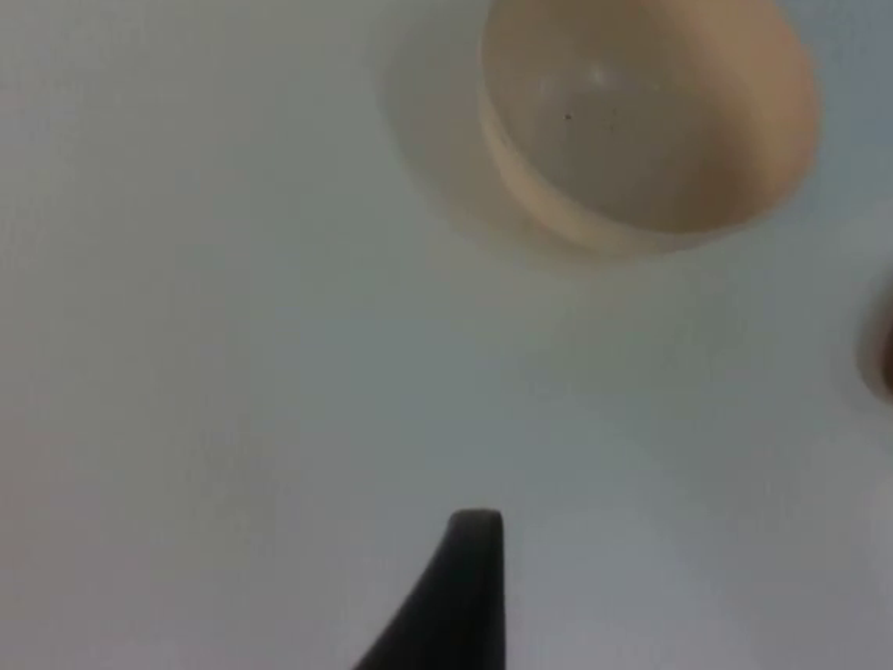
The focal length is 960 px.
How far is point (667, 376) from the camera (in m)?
0.42
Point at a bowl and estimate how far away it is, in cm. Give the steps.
Position in the image: (651, 99)
Edges: (479, 99), (813, 76)
Apparent size = √((813 - 479)² + (99 - 76)²) = 335 px
Physical size ≈ 14.4 cm
Depth = focal length × physical size / apparent size = 960 × 14.4 / 335 = 41.3 cm
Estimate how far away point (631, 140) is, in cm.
45.0
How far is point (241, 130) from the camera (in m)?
0.41
